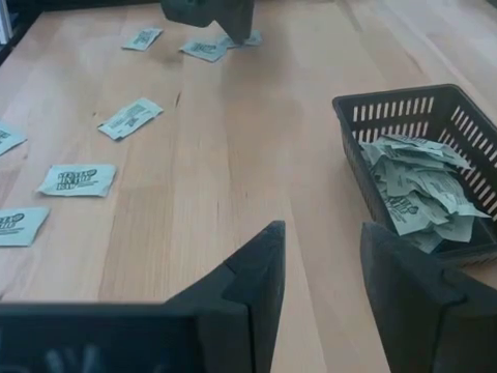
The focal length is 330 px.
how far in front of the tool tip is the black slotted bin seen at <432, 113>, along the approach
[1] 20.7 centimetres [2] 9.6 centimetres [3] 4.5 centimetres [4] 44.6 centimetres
[1]
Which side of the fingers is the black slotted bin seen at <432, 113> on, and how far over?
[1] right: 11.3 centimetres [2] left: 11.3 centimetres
[1]
